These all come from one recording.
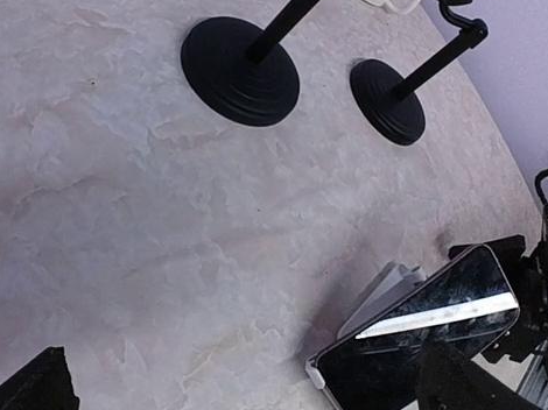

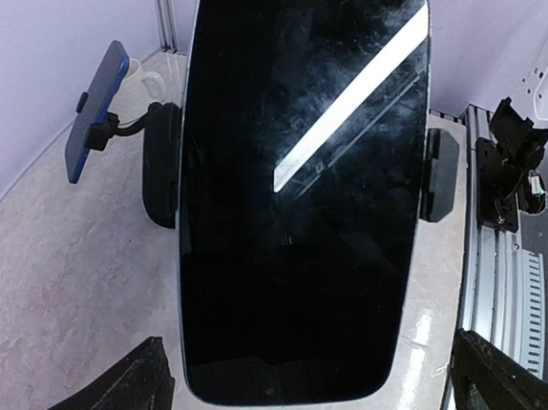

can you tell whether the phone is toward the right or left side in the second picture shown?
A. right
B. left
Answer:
B
